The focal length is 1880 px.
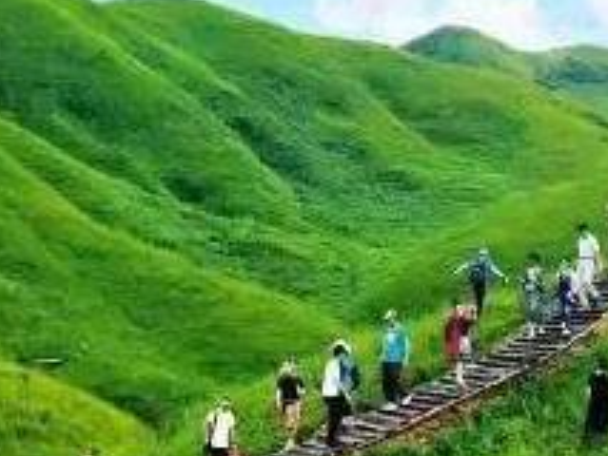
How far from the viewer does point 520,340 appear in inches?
1598

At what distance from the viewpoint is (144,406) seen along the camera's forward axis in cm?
7546

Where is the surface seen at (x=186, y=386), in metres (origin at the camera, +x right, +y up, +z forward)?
(-4.88, -6.63, 78.56)

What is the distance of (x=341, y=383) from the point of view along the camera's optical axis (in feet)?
116

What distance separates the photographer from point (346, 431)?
120ft

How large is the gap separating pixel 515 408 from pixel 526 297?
5.90m

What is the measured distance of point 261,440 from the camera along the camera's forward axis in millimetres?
38933

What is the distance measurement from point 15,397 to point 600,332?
21.3m

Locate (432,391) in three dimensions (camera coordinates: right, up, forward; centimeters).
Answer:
(264, -337, 3842)

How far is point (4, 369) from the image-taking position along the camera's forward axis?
58.3 meters

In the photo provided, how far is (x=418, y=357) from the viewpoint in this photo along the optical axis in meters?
43.6

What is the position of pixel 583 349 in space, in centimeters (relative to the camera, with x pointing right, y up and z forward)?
(591, -256, 3944)

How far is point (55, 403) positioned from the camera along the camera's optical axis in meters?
57.1

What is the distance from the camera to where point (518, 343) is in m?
40.4
